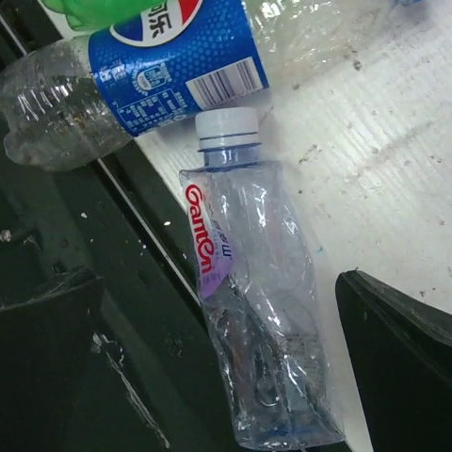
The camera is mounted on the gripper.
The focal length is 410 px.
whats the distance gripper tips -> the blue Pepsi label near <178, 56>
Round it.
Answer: approx. 0.10 m
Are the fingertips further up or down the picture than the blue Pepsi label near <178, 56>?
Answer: down
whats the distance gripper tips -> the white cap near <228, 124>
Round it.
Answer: approx. 0.08 m
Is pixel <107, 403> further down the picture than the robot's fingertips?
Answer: yes
